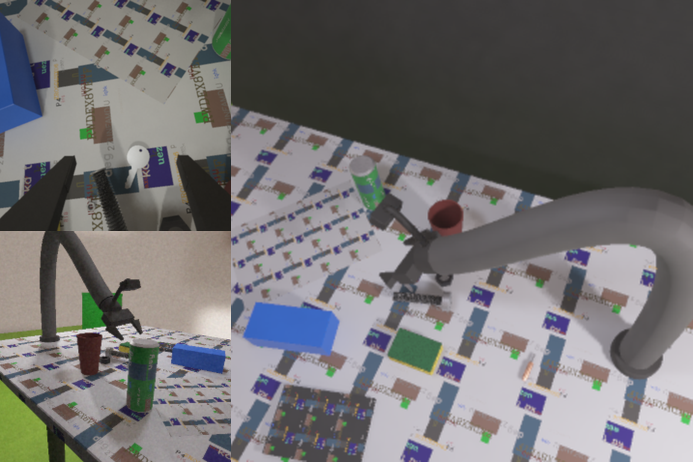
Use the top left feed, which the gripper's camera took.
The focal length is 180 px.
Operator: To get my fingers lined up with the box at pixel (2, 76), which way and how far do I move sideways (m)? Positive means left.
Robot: 0.146
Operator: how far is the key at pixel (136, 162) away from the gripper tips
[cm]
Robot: 9.4
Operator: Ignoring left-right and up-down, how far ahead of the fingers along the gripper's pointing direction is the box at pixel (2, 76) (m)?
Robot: 0.111
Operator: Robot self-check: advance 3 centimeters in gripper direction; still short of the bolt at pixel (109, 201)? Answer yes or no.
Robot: no
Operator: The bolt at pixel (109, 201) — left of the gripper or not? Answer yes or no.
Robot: yes
